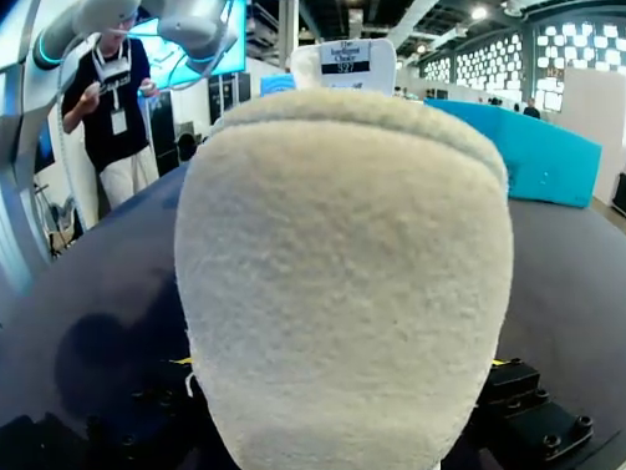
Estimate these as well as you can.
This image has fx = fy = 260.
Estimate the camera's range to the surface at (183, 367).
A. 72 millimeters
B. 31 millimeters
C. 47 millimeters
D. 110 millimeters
A. 72 millimeters
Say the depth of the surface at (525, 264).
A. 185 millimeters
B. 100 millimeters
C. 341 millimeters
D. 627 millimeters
A. 185 millimeters
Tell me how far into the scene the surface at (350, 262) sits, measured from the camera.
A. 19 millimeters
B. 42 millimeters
B. 42 millimeters
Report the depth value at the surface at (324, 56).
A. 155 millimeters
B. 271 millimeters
A. 155 millimeters
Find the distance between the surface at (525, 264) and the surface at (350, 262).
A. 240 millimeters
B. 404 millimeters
A. 240 millimeters
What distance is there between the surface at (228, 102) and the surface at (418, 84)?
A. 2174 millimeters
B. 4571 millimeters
B. 4571 millimeters
